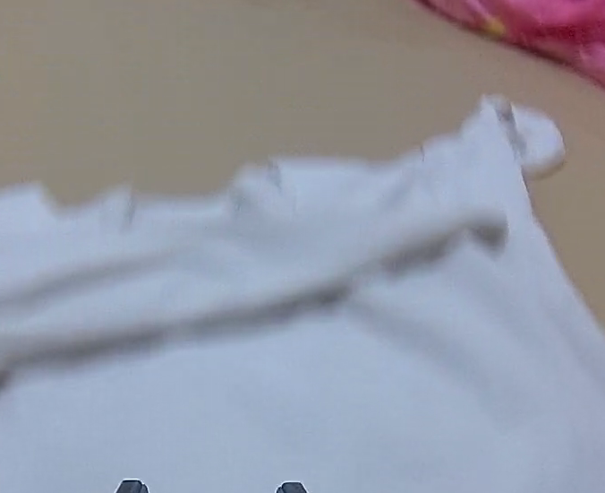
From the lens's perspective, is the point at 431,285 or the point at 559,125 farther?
the point at 559,125

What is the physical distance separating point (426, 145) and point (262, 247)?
1.023 feet

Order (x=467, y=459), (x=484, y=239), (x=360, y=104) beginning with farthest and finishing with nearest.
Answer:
1. (x=360, y=104)
2. (x=484, y=239)
3. (x=467, y=459)

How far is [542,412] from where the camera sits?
325 mm

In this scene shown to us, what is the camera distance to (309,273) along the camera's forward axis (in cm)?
37.5

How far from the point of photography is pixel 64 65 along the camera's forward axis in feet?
2.38

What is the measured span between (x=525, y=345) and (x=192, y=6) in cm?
83.4

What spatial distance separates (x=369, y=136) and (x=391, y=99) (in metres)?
0.13

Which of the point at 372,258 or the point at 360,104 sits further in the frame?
the point at 360,104

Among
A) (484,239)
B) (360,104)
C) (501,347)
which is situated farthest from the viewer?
(360,104)

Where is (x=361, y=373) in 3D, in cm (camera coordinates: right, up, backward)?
(3.0, -6.3, -33.0)

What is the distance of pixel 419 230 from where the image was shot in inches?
16.64

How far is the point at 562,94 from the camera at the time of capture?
0.91m

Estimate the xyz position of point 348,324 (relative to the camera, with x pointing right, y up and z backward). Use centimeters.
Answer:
(2.5, -4.1, -35.8)

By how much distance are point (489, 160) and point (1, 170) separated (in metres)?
0.41

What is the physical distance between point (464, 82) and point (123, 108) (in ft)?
1.51

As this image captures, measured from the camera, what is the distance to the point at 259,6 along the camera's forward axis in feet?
3.46

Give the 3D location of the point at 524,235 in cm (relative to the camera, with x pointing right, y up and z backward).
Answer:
(15.8, 1.1, -45.8)

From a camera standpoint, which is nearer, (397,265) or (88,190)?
(397,265)

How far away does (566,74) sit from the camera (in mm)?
1019

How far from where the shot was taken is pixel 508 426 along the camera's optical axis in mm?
314

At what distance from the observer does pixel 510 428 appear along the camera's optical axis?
0.31 metres

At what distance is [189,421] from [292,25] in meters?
0.80
